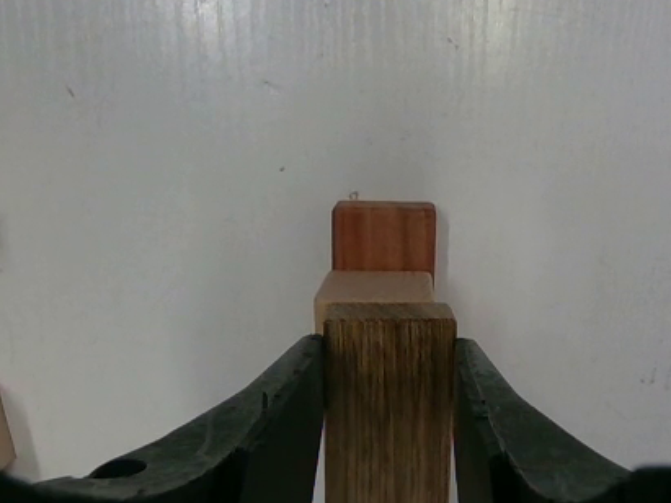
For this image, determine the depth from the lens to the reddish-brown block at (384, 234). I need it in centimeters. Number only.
18.4
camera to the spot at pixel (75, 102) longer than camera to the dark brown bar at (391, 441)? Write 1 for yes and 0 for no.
1
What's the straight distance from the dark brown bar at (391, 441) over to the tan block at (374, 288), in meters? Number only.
0.040
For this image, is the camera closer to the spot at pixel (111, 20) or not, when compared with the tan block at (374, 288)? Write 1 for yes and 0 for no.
0
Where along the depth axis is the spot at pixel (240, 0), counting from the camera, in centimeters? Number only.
18.6
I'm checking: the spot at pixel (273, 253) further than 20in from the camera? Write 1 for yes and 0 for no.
0
